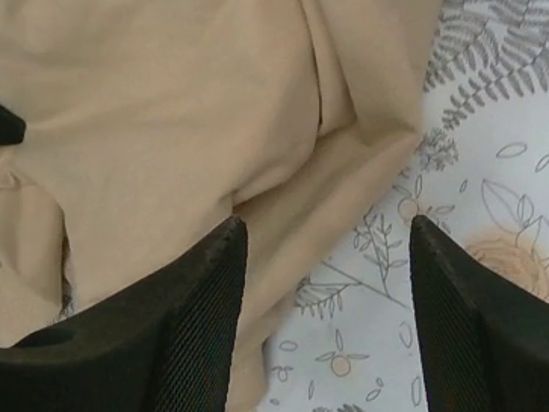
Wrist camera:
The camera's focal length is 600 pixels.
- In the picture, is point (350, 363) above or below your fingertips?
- below
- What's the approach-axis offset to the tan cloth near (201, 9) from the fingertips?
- 10.3 cm
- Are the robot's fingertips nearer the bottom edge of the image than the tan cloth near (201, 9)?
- yes
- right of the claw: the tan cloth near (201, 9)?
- no
